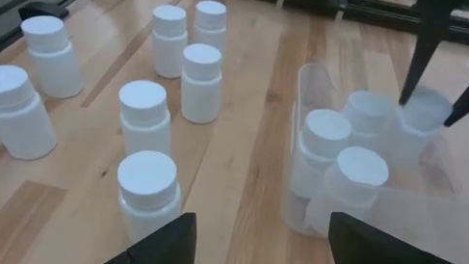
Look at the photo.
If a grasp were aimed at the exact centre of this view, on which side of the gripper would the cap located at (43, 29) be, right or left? left
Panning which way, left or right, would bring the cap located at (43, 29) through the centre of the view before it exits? left
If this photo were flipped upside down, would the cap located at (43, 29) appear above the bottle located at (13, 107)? no
